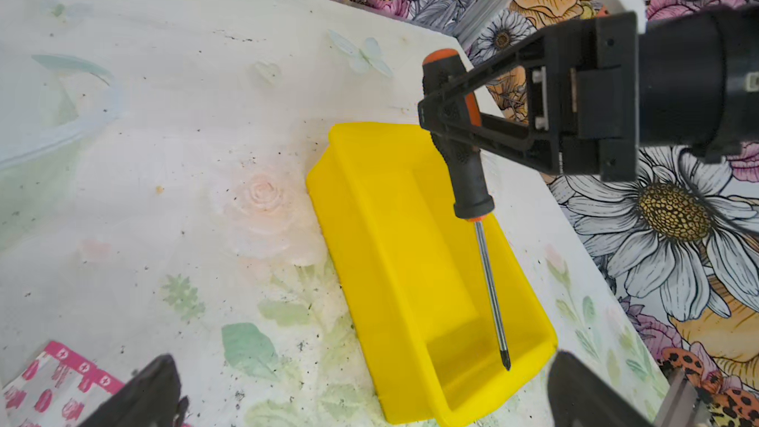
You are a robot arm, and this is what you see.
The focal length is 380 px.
Along the line the hand is pointing, how far ahead of the fingertips does the pink patterned packet at (61, 388) lie (centimeters)? Leave out the unit.
7.6
What is the distance that the fingertips are from the screwdriver at (475, 202) (centimeters)? Leave out the unit.
15.1
Would you say the pink patterned packet at (61, 388) is left or right of the gripper?
left
For the pink patterned packet at (61, 388), give the up-or-down offset from the gripper's boresight in the wrist image. Give it in centimeters.
11.2 down
